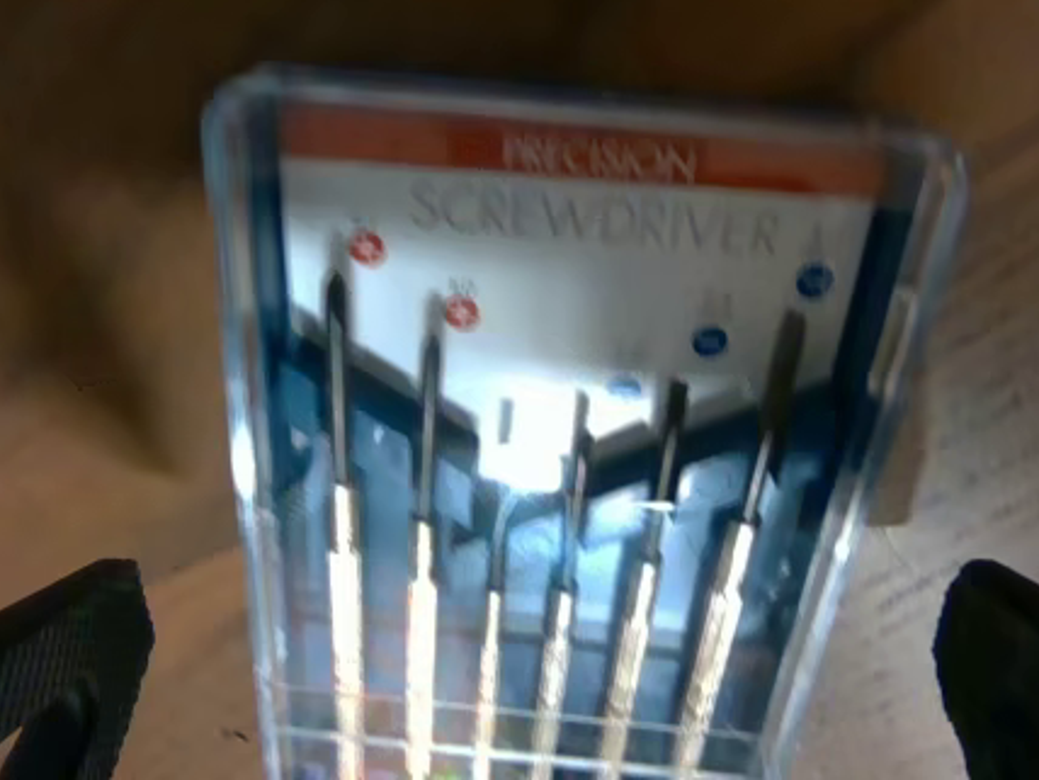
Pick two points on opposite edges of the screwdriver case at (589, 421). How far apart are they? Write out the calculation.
Actual span ~ 8.7 cm
Edge pixels: (229, 421), (896, 421)
Span in the image = 896 - 229 = 667 px
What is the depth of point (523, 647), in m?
0.115
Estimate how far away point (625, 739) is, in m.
0.122
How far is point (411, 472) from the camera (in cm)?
10.3
